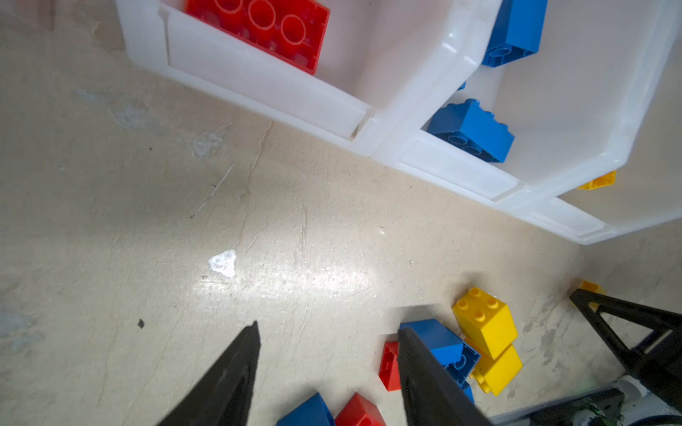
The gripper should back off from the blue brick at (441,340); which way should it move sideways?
left
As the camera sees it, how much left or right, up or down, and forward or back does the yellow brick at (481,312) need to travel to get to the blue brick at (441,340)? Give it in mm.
left by 39mm / down by 17mm / back by 9mm
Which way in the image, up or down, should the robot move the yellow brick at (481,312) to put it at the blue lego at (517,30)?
up
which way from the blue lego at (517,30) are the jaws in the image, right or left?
left
